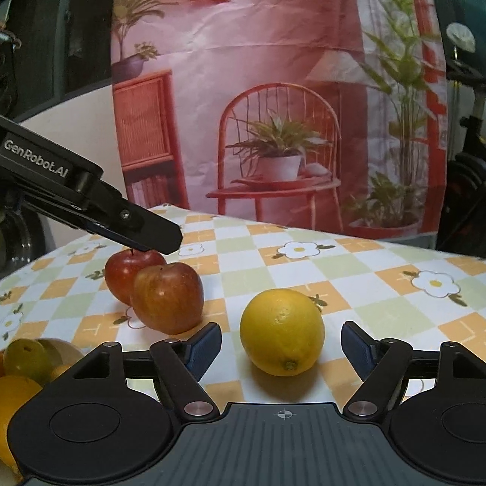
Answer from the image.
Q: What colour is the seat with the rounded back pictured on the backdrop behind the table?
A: It is red.
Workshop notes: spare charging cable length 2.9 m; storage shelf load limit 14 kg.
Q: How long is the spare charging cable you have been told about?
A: The spare charging cable is 2.9 m long.
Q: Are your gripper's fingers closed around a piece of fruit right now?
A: No, the gripper's fingers are open and not holding anything.
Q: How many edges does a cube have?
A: A cube has 12 edges.
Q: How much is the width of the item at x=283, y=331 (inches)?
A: 2.1
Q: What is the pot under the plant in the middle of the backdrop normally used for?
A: It is normally used for holding soil and growing a plant.
